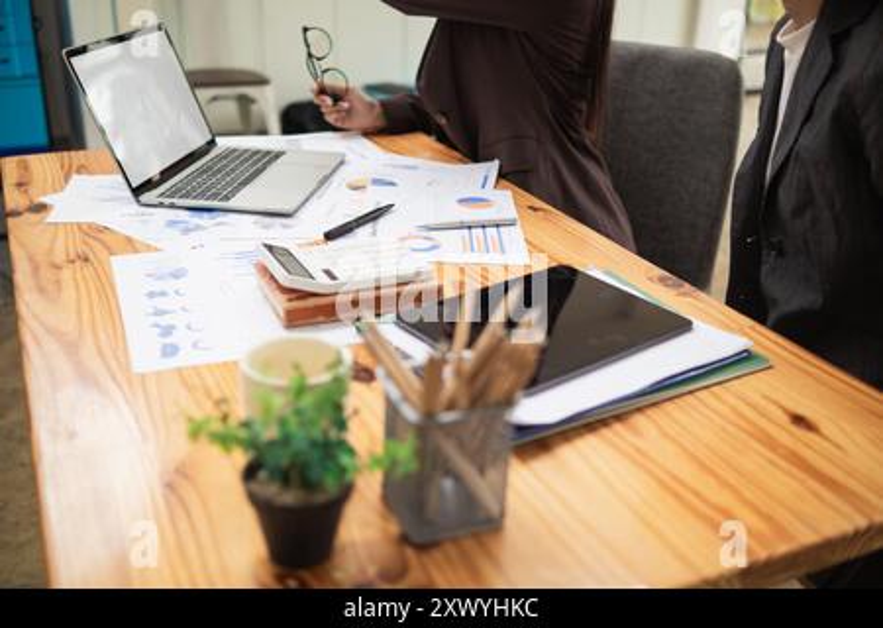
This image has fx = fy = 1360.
Operator: What is the true length of the laptop near 183,134, not its size in pixels?
(A) 0.71 m
(B) 0.34 m
Robot: (B) 0.34 m
Operator: What's the grasp width for the pencil holder near 448,470?
(A) 0.18 m
(B) 0.09 m
Robot: (B) 0.09 m
Operator: Guess the length of the tablet near 568,322.
(A) 0.13 m
(B) 0.26 m
Robot: (B) 0.26 m
